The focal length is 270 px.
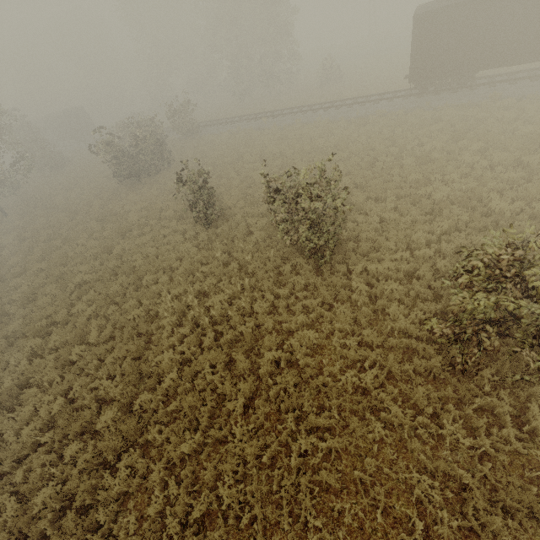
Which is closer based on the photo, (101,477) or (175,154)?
(101,477)

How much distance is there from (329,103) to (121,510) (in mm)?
29111

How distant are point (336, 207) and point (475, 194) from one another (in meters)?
6.01

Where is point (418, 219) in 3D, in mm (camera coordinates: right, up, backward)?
(6007, 2037, -10953)

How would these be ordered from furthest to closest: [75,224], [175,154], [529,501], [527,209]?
[175,154] → [75,224] → [527,209] → [529,501]

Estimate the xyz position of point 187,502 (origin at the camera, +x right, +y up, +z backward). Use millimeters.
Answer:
(-1829, -5169, -6004)

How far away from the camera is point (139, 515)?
248 inches

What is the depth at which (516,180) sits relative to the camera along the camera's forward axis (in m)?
11.0

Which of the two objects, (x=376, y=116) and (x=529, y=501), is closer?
(x=529, y=501)

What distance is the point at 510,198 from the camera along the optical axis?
10.5m

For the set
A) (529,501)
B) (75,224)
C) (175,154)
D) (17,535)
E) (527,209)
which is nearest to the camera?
(529,501)

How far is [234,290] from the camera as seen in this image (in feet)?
33.1

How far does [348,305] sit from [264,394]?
3849 mm

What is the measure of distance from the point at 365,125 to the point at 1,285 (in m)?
25.9

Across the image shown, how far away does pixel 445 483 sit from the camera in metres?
5.39

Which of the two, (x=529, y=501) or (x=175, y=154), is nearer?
(x=529, y=501)

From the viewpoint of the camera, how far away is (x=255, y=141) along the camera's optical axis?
23.8 metres

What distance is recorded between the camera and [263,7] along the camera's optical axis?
28.2 meters

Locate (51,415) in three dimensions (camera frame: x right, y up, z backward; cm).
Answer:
(-705, -468, -869)

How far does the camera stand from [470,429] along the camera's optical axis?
5.89m
